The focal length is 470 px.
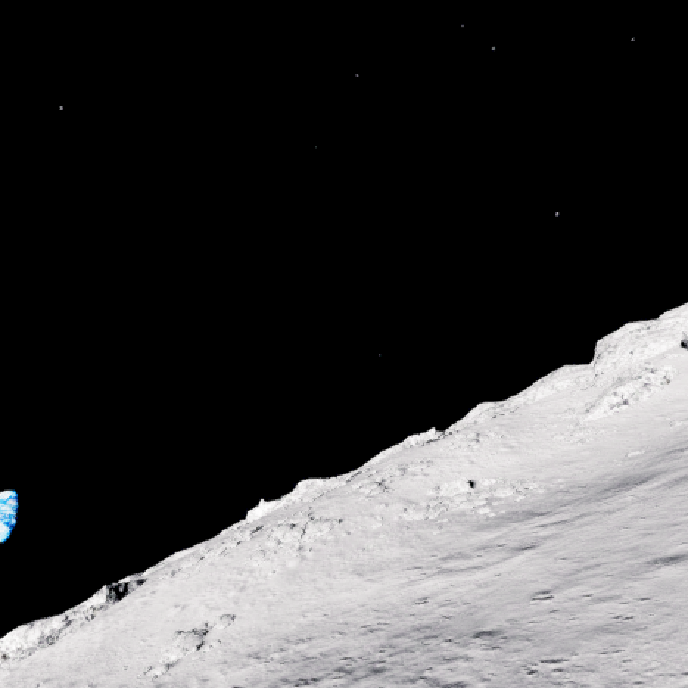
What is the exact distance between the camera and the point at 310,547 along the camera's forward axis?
34921 mm

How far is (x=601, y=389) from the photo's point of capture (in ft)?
171

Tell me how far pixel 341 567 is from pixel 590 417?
30.1 metres

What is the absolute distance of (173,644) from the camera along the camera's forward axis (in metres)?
27.6

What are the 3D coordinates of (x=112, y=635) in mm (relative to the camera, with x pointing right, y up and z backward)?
(-16734, -21474, -34057)

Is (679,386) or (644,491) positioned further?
(679,386)

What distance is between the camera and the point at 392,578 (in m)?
25.3

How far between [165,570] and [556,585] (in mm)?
42425

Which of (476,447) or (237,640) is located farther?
(476,447)

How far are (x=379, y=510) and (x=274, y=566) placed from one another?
361 inches

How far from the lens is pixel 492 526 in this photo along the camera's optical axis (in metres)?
27.7

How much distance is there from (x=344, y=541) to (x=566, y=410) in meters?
29.9

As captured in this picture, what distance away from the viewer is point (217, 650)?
981 inches

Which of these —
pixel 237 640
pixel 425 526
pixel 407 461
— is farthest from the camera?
pixel 407 461

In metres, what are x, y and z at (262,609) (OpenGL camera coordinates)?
(-4.94, -16.51, -28.07)

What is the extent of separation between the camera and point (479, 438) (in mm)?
49334

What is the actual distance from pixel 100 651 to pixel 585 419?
45018 mm

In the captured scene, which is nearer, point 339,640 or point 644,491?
point 339,640

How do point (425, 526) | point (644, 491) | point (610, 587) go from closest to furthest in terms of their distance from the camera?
point (610, 587)
point (644, 491)
point (425, 526)

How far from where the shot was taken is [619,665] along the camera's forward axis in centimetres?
967

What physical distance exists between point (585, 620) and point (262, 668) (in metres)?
14.7

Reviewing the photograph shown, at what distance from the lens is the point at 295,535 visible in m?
37.7

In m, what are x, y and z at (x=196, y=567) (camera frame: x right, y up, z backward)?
(-12.90, -20.08, -41.28)
